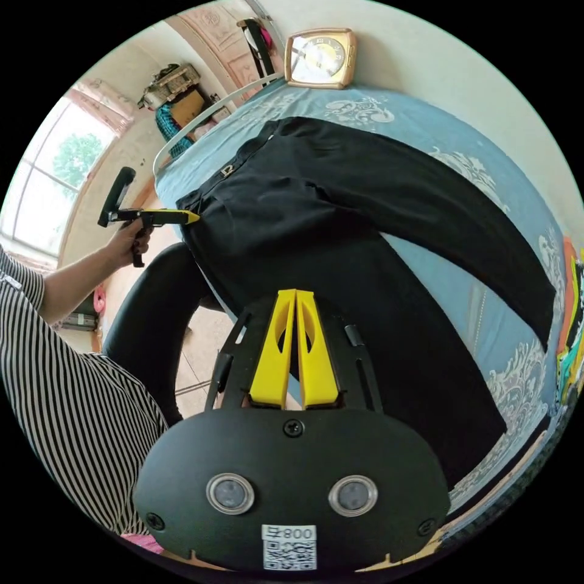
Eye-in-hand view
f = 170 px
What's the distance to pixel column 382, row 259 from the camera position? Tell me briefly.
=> Pixel column 382, row 259 is at a depth of 10.2 in.
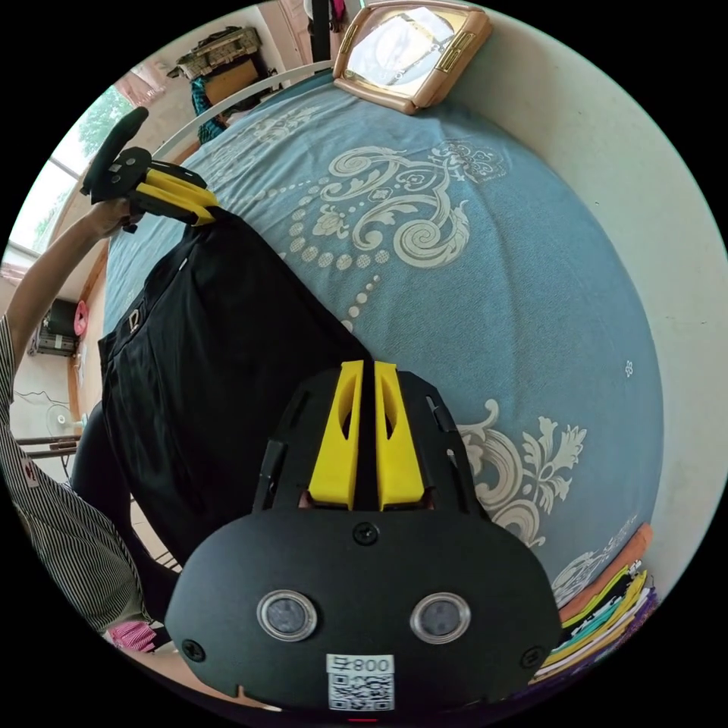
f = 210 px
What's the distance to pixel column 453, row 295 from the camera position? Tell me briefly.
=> Pixel column 453, row 295 is at a depth of 8.3 in.
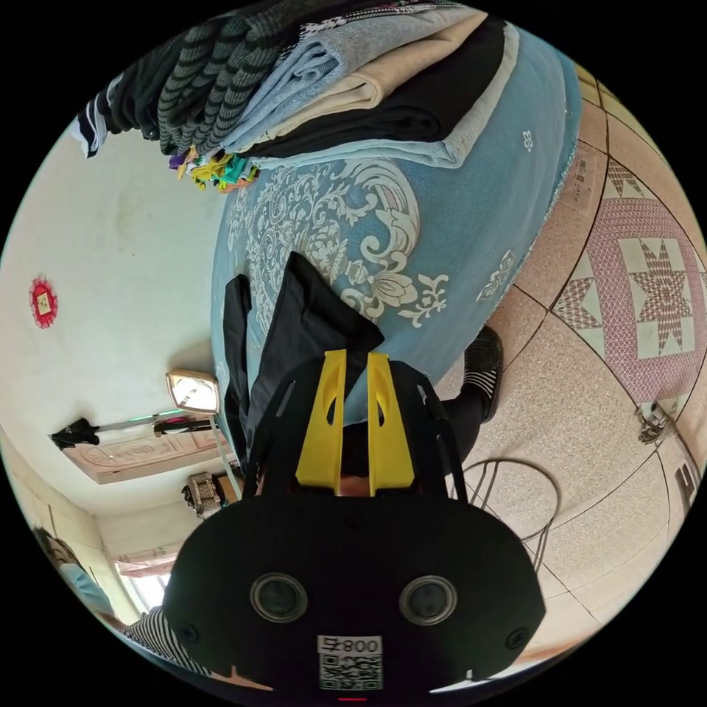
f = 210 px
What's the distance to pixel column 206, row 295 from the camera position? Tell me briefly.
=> Pixel column 206, row 295 is at a depth of 38.5 in.
